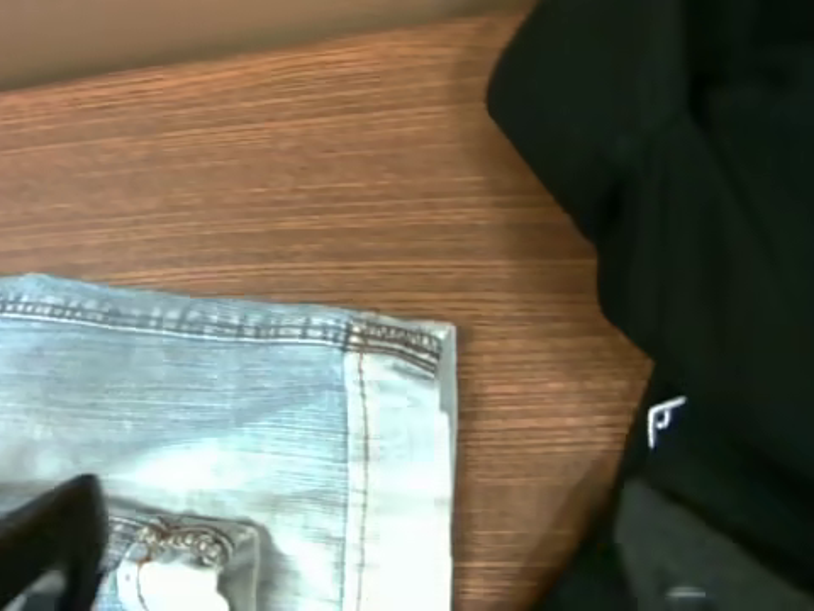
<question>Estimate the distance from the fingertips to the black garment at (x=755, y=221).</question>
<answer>134 mm.</answer>
